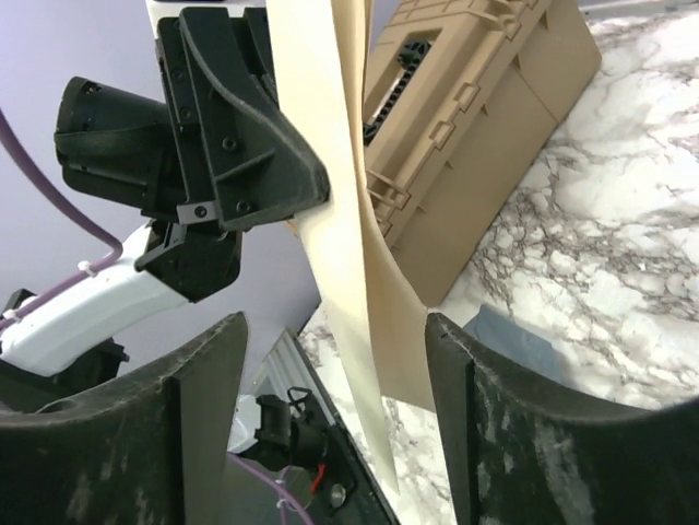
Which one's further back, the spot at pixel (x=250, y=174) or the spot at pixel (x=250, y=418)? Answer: The spot at pixel (x=250, y=418)
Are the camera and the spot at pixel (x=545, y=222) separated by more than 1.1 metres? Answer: No
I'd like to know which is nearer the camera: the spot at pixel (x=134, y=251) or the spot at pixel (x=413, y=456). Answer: The spot at pixel (x=134, y=251)
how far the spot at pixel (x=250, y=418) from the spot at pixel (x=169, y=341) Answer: 0.341 metres
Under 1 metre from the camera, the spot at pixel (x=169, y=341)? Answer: Yes
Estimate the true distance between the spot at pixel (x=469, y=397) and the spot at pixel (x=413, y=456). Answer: 0.500 metres
